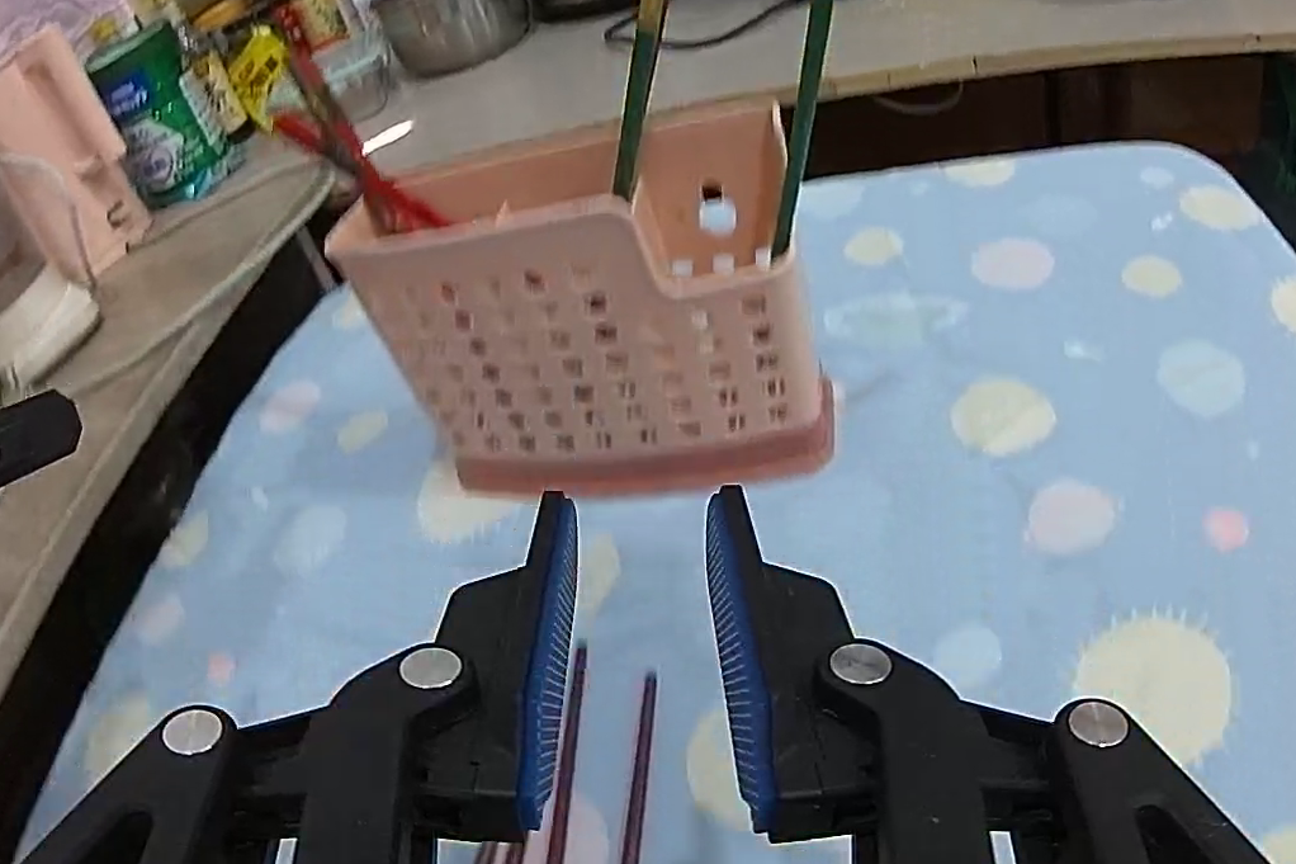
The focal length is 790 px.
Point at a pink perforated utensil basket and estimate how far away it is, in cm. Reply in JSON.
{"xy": [587, 344], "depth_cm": 30.5}
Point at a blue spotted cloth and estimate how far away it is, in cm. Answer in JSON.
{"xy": [1124, 464], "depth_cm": 27.9}
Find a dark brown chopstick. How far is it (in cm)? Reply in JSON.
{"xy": [637, 796], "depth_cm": 23.8}
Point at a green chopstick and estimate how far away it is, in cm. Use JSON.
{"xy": [813, 69], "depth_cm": 25.5}
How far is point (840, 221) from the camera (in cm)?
48.1
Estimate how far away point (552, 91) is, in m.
0.722
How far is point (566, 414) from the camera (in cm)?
33.3
